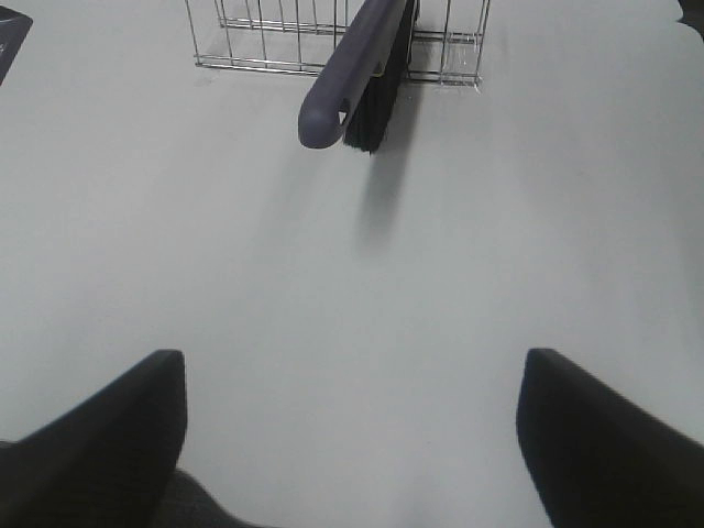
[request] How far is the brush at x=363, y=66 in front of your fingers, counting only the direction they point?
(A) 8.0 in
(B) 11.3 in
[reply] (B)
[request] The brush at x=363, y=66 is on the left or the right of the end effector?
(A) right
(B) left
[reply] (A)
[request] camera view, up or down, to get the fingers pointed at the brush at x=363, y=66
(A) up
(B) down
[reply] (A)
